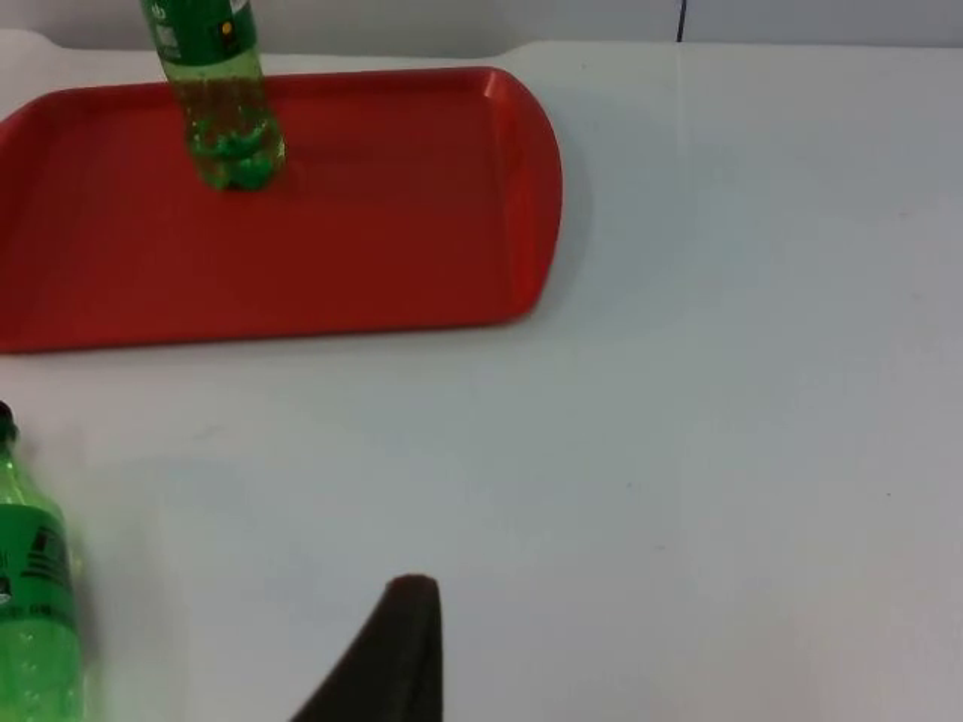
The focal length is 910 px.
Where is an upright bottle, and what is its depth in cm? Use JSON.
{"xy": [212, 91], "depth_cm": 56.1}
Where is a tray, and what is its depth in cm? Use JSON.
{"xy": [376, 226], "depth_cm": 58.9}
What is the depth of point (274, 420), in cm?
49.4
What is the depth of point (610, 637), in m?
0.410
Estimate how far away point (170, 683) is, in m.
0.404
